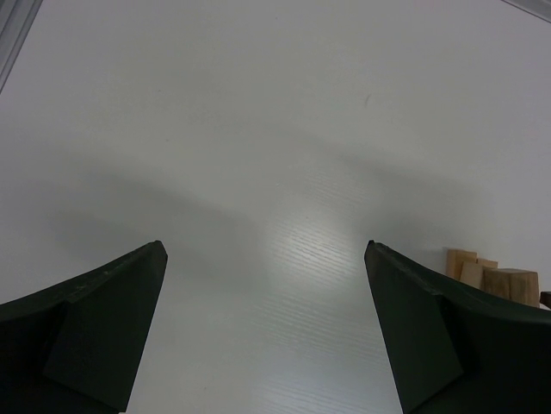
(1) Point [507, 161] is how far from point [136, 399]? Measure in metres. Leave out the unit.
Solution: 0.461
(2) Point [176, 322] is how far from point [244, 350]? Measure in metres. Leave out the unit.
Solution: 0.072
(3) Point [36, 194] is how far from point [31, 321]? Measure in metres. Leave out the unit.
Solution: 0.304
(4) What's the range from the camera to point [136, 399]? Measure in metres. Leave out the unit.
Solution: 0.314
